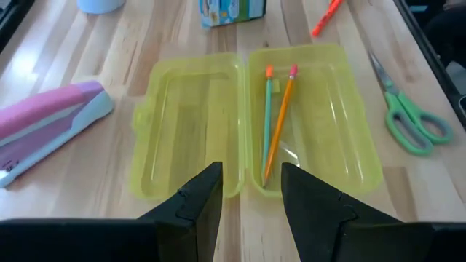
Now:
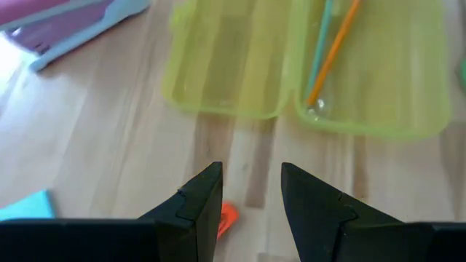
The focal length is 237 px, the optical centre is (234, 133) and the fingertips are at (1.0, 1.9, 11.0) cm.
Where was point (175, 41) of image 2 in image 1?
[139, 137]
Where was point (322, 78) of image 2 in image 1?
[274, 153]
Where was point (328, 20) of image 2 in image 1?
[270, 99]
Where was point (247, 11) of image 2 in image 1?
[200, 100]
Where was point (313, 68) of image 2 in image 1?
[264, 145]
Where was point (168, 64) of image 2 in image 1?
[134, 160]
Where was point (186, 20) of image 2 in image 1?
[148, 116]
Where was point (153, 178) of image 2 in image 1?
out of view
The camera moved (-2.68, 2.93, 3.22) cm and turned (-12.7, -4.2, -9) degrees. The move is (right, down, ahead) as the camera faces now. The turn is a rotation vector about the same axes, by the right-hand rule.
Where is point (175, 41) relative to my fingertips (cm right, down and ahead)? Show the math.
Match in image 1: (139, 137)
Lens distortion: small
With the camera's turn undone = (139, 137) rotated by (12.7, 4.2, 9) degrees = (161, 71)
Disparity in y = 71 − 41 = 30 px
Pixels from centre = 71 − 133 = -62 px
Depth = (focal length × move down − pixels from centre × move ahead) / disparity = (237 × 2.93 − (-62) × 3.22) / 30 = (694.41 − (-199.64)) / 30 = 894.05 / 30 = 29.8 cm
Right of the camera ≈ -7.5 cm
Down from the camera ≈ -11.7 cm
From the fingertips = (right, down, depth) − fingertips = (-7.5, -11.7, 29.8) − (1.0, 1.9, 11.0) = (-8.5, -13.6, 18.8) cm
Would closing now pinch that exact spot? no
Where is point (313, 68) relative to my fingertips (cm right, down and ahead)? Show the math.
Match in image 1: (264, 145)
Lens distortion: small
With the camera's turn undone = (264, 145) rotated by (12.7, 4.2, 9) degrees = (284, 98)
Disparity in y = 98 − 68 = 30 px
Pixels from centre = 98 − 133 = -35 px
Depth = (focal length × move down − pixels from centre × move ahead) / disparity = (237 × 2.93 − (-35) × 3.22) / 30 = (694.41 − (-112.7)) / 30 = 807.11 / 30 = 26.9 cm
Right of the camera = (x − centre x) × depth / focal length = (313 − 234) × 26.9 / 237 = 9.0 cm
Down from the camera = (y − centre y) × depth / focal length = (68 − 133) × 26.9 / 237 = -7.4 cm
From the fingertips = (right, down, depth) − fingertips = (9.0, -7.4, 26.9) − (1.0, 1.9, 11.0) = (8.0, -9.3, 15.9) cm
Would closing now pinch that exact spot? no
